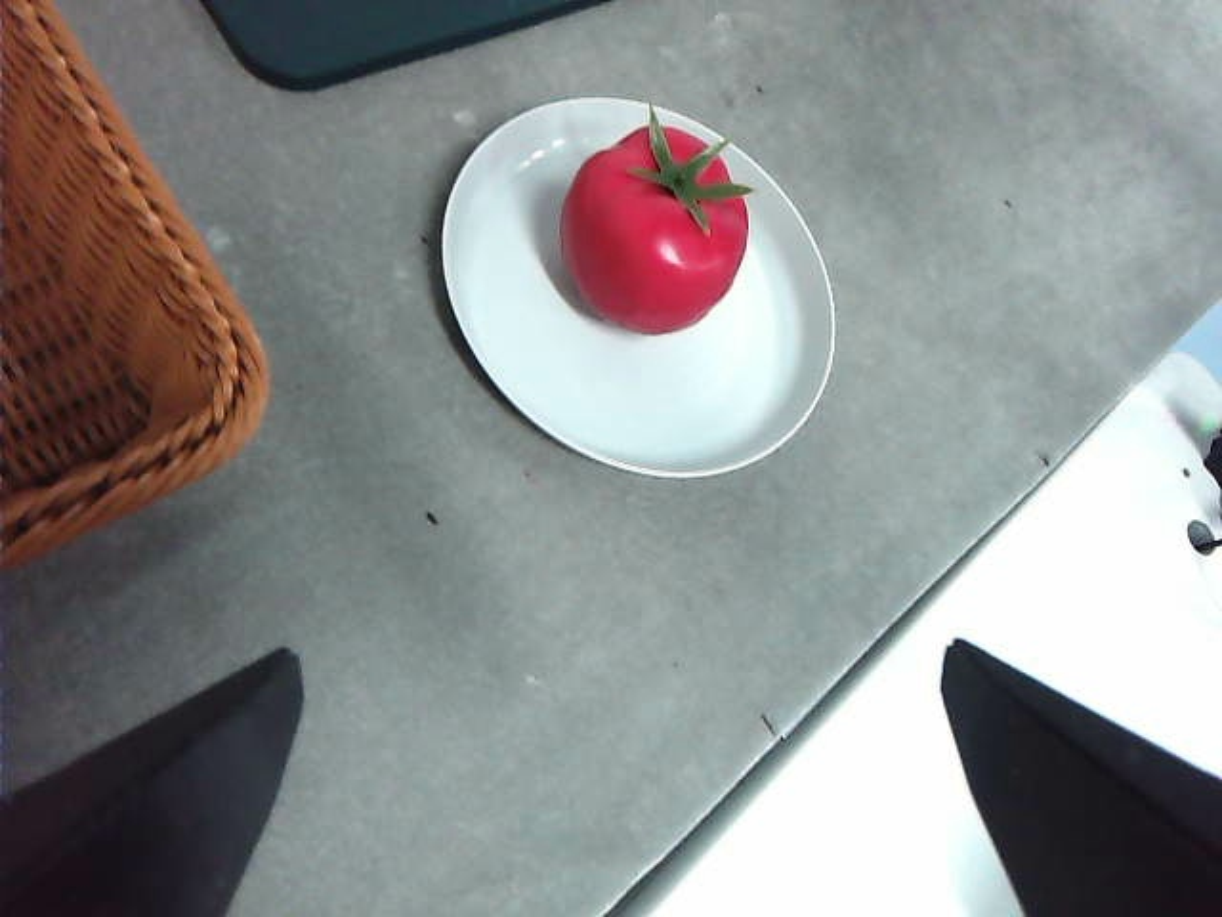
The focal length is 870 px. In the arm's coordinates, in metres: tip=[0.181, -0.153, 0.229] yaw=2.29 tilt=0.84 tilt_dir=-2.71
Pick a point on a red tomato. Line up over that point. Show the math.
Red tomato: at (652, 268)
Where the gripper would land: (449, 788)
Gap right in the image ≈ 0.054 m
Gap up in the image ≈ 0.183 m
Image right, in the arm's axes = (cos(yaw), sin(yaw)) = (cos(2.29), sin(2.29)) = (-0.659, 0.752)
Image up, in the arm's axes = (-sin(yaw), cos(yaw)) = (-0.752, -0.659)
Move = gap right × image right + gap up × image up = 0.054 × (-0.659, 0.752) + 0.183 × (-0.752, -0.659) = (-0.173, -0.080) m
Target = tip + move = (0.181, -0.153) + (-0.173, -0.080) = (0.008, -0.233) m
Length of the move = √((-0.173)² + (-0.080)²) = 0.191 m
Lined up before moving (within 0.02 m)? 0.191 ≥ 0.02, so no
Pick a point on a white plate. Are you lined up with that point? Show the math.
White plate: at (694, 402)
Where the gripper would land: (449, 788)
Gap right in the image ≈ 0.095 m
Gap up in the image ≈ 0.164 m
Image right, in the arm's axes = (cos(yaw), sin(yaw)) = (cos(2.29), sin(2.29)) = (-0.659, 0.752)
Image up, in the arm's axes = (-sin(yaw), cos(yaw)) = (-0.752, -0.659)
Move = gap right × image right + gap up × image up = 0.095 × (-0.659, 0.752) + 0.164 × (-0.752, -0.659) = (-0.186, -0.037) m
Target = tip + move = (0.181, -0.153) + (-0.186, -0.037) = (-0.005, -0.190) m
Length of the move = √((-0.186)² + (-0.037)²) = 0.190 m
Lined up (within 0.02 m)? 0.190 ≥ 0.02, so no
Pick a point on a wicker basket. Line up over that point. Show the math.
Wicker basket: at (134, 383)
Where the gripper would land: (449, 788)
Gap right in the image ≈ -0.122 m
Gap up in the image ≈ 0.128 m
Image right, in the arm's axes = (cos(yaw), sin(yaw)) = (cos(2.29), sin(2.29)) = (-0.659, 0.752)
Image up, in the arm's axes = (-sin(yaw), cos(yaw)) = (-0.752, -0.659)
Move = gap right × image right + gap up × image up = -0.122 × (-0.659, 0.752) + 0.128 × (-0.752, -0.659) = (-0.016, -0.176) m
Target = tip + move = (0.181, -0.153) + (-0.016, -0.176) = (0.165, -0.329) m
Length of the move = √((-0.016)² + (-0.176)²) = 0.177 m
Lined up before moving (within 0.02 m)? 0.177 ≥ 0.02, so no
